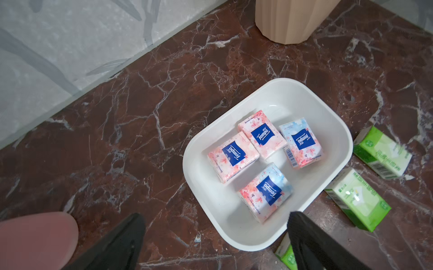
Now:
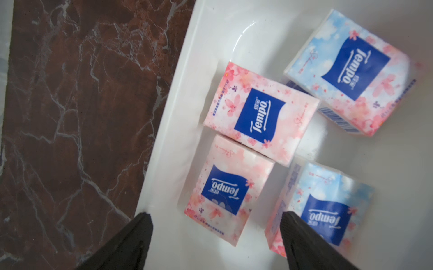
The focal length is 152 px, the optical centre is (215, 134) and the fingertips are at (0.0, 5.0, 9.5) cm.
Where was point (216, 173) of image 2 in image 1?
[234, 144]
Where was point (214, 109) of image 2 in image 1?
[246, 121]
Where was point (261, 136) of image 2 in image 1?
[260, 141]
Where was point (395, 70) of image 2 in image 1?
[316, 148]
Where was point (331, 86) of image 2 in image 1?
[293, 140]
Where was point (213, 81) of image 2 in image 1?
[249, 113]
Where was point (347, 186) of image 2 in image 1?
[284, 181]
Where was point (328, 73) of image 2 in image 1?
[294, 135]
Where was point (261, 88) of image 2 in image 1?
[268, 125]
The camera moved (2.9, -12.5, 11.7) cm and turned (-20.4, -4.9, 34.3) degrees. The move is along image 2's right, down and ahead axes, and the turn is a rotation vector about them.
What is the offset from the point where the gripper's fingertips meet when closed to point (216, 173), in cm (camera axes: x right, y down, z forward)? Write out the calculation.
Match in image 1: (234, 144)
Lens distortion: small
With the camera's turn undone = (234, 144) rotated by (20.4, 4.9, -34.3) degrees = (234, 74)
Shift in y = 74 - 173 = -99 px
Pixels from centre = 74 - 134 = -60 px
Depth = (focal length × move down - pixels from centre × move ahead) / shift = (152 × (-12.5) - (-60) × 11.7) / (-99) = (-1900 - (-702)) / (-99) = -1198 / (-99) = 12.1 cm
Right of the camera = (x - centre x) × depth / focal length = (216 - 215) × 12.1 / 152 = 0.1 cm
Down from the camera = (y - centre y) × depth / focal length = (173 - 134) × 12.1 / 152 = 3.1 cm
Offset = (right, down, depth) - fingertips = (0.1, 3.1, 12.1) - (0.0, 5.0, 9.5) = (0.1, -1.9, 2.6) cm
Is that point where the fingertips would close? no
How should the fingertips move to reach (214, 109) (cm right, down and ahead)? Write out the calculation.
Match in image 1: (246, 121)
Lens distortion: small
With the camera's turn undone = (246, 121) rotated by (20.4, 4.9, -34.3) degrees = (232, 42)
Shift in y = 42 - 109 = -67 px
Pixels from centre = 42 - 134 = -92 px
Depth = (focal length × move down - pixels from centre × move ahead) / shift = (152 × (-12.5) - (-92) × 11.7) / (-67) = (-1900 - (-1076.4)) / (-67) = -823.6 / (-67) = 12.3 cm
Right of the camera = (x - centre x) × depth / focal length = (214 - 215) × 12.3 / 152 = -0.1 cm
Down from the camera = (y - centre y) × depth / focal length = (109 - 134) × 12.3 / 152 = -2.0 cm
Offset = (right, down, depth) - fingertips = (-0.1, -2.0, 12.3) - (0.0, 5.0, 9.5) = (-0.1, -7.0, 2.8) cm
Is that point where the fingertips would close? no
